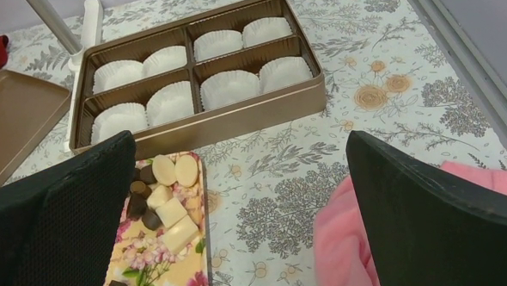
With x increasing rightward, is the step dx from the pink cloth @ x=348, y=277 to the image centre positive? Return JSON.
=> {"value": "no"}
Facing the same way as the lens, would the floral tray @ x=155, y=271 be off to your right or left? Return JSON.
=> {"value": "left"}
If this photo were flipped top-to-bottom, on which side would the floral tray @ x=155, y=271 appear, right or left? Return JSON.
=> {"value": "left"}
Which side should I shove the pink cloth @ x=348, y=277 from, right or left, so it slides out of the frame across the more distant side edge? Return JSON.
=> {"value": "right"}
